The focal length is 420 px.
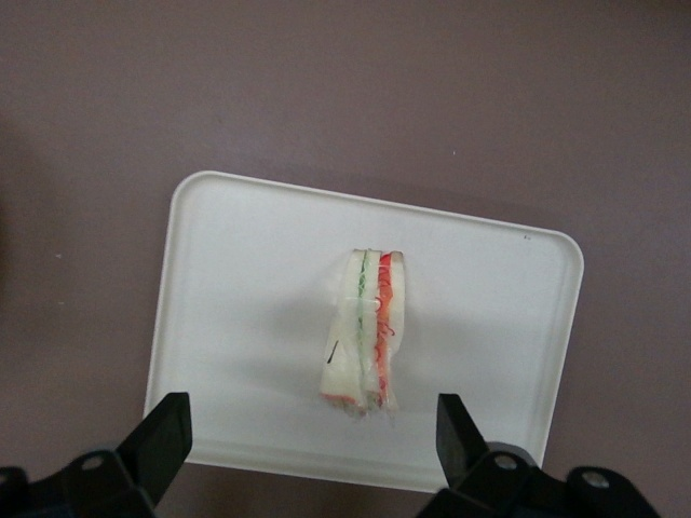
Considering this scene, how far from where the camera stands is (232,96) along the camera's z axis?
1.206 ft

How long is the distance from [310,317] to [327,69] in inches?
8.77

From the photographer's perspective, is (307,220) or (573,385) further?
(573,385)

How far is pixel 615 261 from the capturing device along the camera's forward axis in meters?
0.395

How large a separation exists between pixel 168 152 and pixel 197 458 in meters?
0.281

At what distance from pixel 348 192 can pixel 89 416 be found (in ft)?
1.037

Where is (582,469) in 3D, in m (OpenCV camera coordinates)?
(0.056, 0.049, 0.100)

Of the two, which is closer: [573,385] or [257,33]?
[257,33]

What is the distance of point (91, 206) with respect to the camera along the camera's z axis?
0.370 meters

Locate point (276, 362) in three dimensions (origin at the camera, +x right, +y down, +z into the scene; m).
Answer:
(-0.066, 0.090, 0.387)

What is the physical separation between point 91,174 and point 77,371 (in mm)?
180

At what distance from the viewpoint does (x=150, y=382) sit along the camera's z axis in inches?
14.93

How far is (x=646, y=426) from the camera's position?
41.1 cm

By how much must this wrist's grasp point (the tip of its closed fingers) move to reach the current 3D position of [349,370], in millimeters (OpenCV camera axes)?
(13, 46, 227)

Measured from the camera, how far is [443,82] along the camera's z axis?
0.374 metres

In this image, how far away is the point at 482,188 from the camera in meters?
0.384

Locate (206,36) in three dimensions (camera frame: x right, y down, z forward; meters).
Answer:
(-0.124, -0.199, 0.363)

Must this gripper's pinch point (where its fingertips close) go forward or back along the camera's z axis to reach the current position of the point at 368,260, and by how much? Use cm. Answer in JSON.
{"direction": "forward", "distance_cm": 21.7}

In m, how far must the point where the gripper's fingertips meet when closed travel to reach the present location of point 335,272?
0.224

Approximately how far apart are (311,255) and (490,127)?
200mm

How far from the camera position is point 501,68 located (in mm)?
376

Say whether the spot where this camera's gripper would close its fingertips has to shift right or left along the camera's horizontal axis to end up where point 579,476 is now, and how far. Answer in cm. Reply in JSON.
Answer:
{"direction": "right", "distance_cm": 6.6}

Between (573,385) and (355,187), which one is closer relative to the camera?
(355,187)

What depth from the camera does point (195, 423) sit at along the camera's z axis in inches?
15.26

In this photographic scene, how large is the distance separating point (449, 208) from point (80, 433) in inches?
15.74
